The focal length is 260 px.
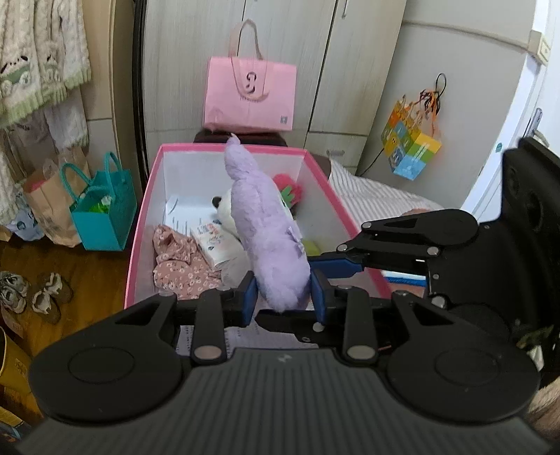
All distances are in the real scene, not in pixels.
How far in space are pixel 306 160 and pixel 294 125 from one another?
0.797 metres

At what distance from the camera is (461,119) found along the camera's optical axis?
2.286 feet

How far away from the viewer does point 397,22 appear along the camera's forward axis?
0.848 m

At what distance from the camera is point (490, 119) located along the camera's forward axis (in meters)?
0.579

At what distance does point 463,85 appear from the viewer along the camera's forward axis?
664mm

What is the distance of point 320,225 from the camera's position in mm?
323

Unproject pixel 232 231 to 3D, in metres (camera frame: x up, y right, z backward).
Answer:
(-0.018, -0.059, -0.304)

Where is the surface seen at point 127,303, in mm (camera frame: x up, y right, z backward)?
(-58, -103, -143)

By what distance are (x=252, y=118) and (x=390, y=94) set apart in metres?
0.692

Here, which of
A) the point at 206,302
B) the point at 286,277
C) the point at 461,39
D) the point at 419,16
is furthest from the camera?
the point at 419,16

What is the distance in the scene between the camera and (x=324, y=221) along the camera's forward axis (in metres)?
0.309

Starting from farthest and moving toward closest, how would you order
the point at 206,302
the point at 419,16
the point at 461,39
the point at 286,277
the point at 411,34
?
the point at 411,34 → the point at 419,16 → the point at 461,39 → the point at 286,277 → the point at 206,302

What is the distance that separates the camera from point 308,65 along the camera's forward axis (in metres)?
0.915

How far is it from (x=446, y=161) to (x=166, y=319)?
972 mm

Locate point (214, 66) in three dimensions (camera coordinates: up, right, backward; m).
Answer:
(0.509, -0.235, -0.767)

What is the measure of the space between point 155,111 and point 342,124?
823mm

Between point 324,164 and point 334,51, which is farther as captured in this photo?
point 334,51

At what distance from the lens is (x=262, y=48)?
822 mm

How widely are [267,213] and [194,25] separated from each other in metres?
0.897

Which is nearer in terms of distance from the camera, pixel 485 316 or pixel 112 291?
pixel 485 316

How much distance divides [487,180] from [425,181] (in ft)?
0.873

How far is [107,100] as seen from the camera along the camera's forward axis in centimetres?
83.6

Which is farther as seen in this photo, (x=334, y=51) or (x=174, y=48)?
(x=334, y=51)
